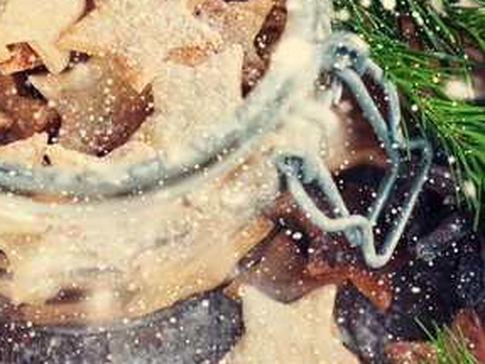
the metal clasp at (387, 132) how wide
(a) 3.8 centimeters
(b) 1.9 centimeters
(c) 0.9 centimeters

a

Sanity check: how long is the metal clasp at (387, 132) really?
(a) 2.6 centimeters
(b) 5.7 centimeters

b

